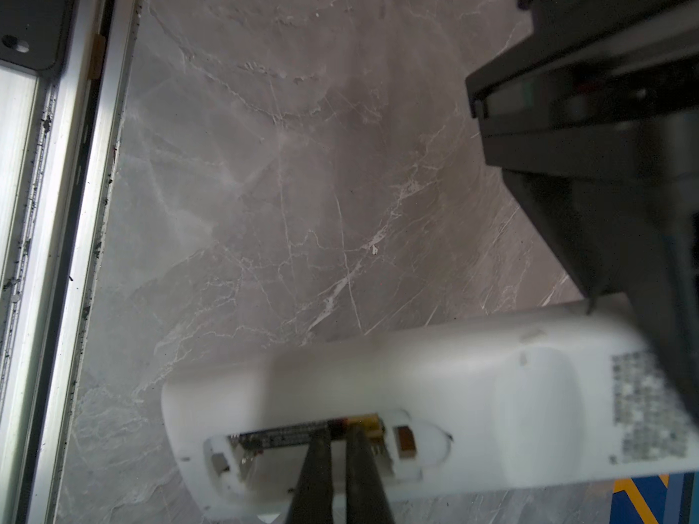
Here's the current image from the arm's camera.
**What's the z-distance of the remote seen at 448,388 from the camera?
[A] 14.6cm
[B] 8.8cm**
[B]

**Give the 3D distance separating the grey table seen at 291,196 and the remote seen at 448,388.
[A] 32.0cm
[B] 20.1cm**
[B]

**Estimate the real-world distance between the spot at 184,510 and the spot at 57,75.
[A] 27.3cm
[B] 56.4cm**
[A]

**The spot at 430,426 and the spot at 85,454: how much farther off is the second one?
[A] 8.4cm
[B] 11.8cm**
[B]

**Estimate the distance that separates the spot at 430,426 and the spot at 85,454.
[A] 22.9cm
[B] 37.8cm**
[A]

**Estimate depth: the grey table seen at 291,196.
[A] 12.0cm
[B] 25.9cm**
[B]

